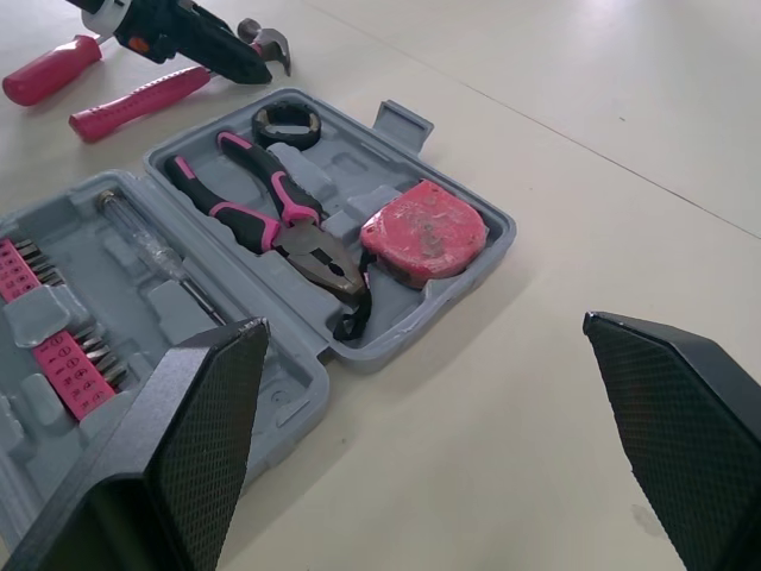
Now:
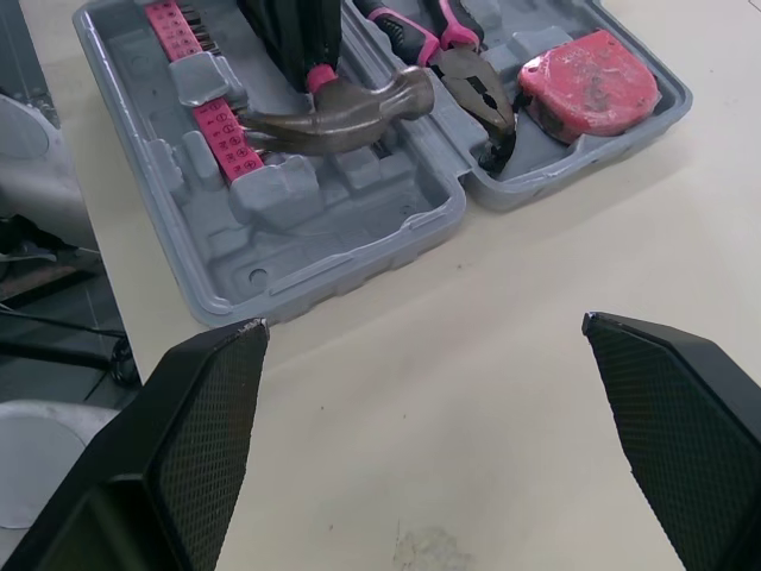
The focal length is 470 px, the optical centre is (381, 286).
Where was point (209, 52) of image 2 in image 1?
[48, 285]
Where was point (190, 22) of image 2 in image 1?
[28, 255]
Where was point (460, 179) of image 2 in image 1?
[319, 356]
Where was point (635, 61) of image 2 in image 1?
[458, 202]
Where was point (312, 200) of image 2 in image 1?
hidden
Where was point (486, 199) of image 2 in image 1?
[352, 366]
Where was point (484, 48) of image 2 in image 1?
[326, 215]
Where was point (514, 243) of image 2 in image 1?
[391, 402]
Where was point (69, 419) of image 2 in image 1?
out of view
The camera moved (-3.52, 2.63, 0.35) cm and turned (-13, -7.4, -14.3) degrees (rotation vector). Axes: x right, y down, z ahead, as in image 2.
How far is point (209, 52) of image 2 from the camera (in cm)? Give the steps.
Same point in image 1: (48, 285)
Lens distortion: small
Without the rotation = (48, 285) rotated by (13, 7.4, 14.3) degrees = (142, 108)
Disparity in x = 142 − 209 = -67 px
Pixels from centre = 142 − 381 = -239 px
Depth = (focal length × move right − pixels from centre × move ahead) ÷ disparity = (470 × (-3.52) − (-239) × 0.35) ÷ (-67) = (-1654.4 − (-83.65)) ÷ (-67) = -1570.75 ÷ (-67) = 23.4 cm
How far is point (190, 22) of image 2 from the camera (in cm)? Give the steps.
Same point in image 1: (28, 255)
Lens distortion: small
Without the rotation = (28, 255) rotated by (13, 7.4, 14.3) degrees = (128, 74)
Disparity in x = 128 − 190 = -62 px
Pixels from centre = 128 − 381 = -253 px
Depth = (focal length × move right − pixels from centre × move ahead) ÷ disparity = (470 × (-3.52) − (-253) × 0.35) ÷ (-62) = (-1654.4 − (-88.55)) ÷ (-62) = -1565.85 ÷ (-62) = 25.3 cm
